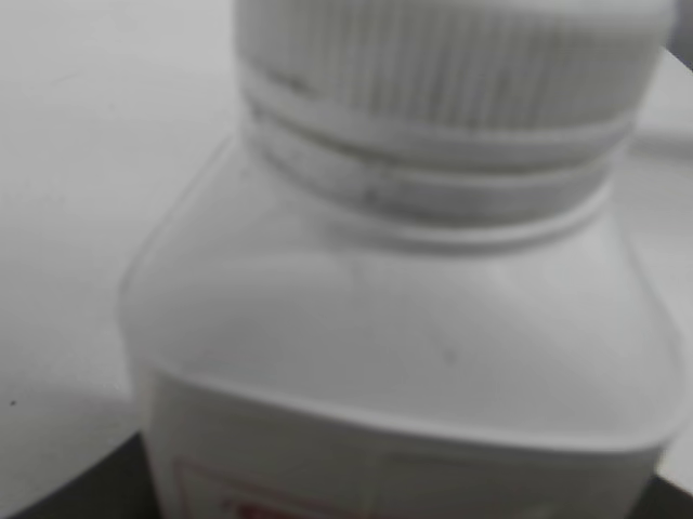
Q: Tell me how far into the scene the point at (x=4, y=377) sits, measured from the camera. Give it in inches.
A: It's roughly 7.1 inches from the lens.
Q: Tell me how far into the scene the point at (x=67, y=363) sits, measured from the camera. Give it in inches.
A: It's roughly 7.3 inches from the lens.
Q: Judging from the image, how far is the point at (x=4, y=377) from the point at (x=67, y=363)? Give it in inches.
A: Roughly 0.8 inches in a straight line.
